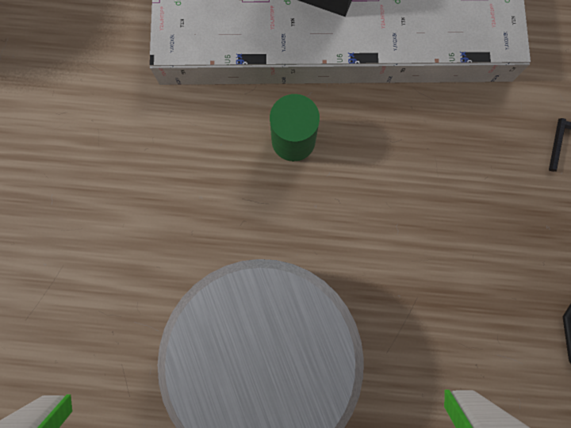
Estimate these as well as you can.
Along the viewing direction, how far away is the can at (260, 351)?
0.20 meters

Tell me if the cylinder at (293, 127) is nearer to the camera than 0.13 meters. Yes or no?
No

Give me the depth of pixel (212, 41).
0.24 meters

